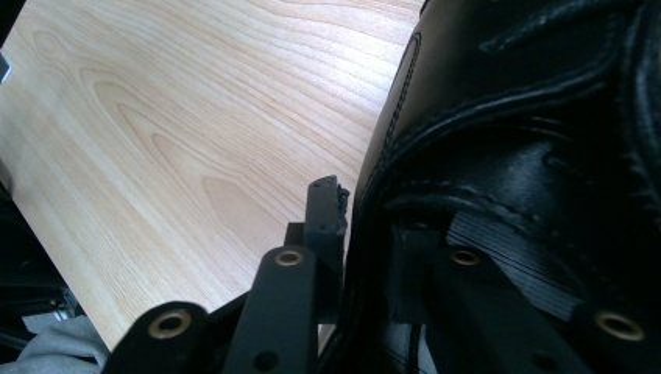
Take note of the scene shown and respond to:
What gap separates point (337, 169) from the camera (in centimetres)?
17.2

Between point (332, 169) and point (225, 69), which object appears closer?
point (332, 169)

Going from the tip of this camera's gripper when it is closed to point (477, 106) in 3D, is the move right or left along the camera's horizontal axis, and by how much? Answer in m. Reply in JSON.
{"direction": "right", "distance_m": 0.018}

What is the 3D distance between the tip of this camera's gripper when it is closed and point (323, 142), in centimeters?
7.3

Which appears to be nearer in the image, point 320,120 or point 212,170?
point 320,120

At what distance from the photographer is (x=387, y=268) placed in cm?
8.7

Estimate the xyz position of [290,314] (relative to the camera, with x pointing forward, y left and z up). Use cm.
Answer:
(5.8, 0.7, -2.2)

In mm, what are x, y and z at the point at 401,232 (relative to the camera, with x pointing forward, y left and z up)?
(79, -17, -11)

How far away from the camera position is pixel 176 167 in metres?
0.218

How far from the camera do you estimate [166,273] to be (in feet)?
0.678

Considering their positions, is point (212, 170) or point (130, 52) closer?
point (212, 170)

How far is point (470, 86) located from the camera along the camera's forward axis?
0.062 meters

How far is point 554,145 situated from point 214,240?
0.176 metres

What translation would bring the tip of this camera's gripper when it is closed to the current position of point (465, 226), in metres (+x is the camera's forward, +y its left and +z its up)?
(0.021, -0.045, -0.009)

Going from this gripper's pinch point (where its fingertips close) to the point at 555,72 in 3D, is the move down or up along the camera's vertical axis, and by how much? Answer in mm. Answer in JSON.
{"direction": "up", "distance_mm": 25}

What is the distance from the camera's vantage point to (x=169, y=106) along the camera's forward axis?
22.9 cm

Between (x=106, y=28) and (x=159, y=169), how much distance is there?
0.146 metres

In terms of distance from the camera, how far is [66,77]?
28.7cm

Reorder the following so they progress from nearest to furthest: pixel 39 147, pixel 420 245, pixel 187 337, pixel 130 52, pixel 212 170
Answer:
1. pixel 187 337
2. pixel 420 245
3. pixel 212 170
4. pixel 130 52
5. pixel 39 147

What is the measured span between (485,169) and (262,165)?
0.144 m

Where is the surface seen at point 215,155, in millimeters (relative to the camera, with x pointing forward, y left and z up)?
(206, 69, 19)

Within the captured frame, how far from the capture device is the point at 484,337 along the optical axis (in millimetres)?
52

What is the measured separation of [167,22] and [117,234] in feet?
0.510

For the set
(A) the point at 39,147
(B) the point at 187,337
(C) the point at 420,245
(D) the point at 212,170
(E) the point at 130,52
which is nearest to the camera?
(B) the point at 187,337

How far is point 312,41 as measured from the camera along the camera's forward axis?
0.626 feet

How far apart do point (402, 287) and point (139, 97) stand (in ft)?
0.794

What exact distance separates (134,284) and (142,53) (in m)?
0.166
